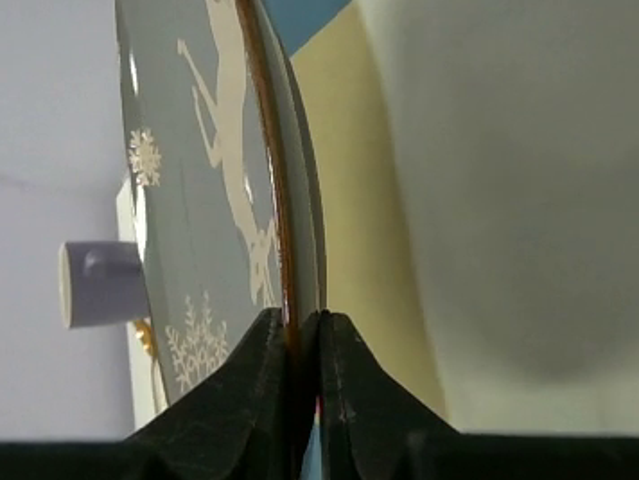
Input: What's the range from the camera to the surface at (451, 344)? I need it in m. Round it.
Output: 0.26 m
Input: Hey, which is nearer the camera, the surface at (598, 207) or the surface at (262, 80)?
Output: the surface at (262, 80)
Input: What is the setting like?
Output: It is an indoor scene with a plain pale wall and a smooth surface in cream, yellow and blue.
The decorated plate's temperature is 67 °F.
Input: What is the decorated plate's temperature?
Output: 67 °F
Input: Tell me the distance from the viewpoint to the gold-edged plate located at (192, 101). I need it in m. Round it.
Output: 0.22 m
Input: Next: the surface at (146, 135) or the surface at (234, 248), which is closer to the camera?
Output: the surface at (234, 248)
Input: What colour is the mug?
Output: The mug is a greyish purple.
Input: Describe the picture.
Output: In a sideways view, dark gripper fingers are at the rim of a grey-blue plate with pale snowflake and animal designs, with a cup-like object beyond it.
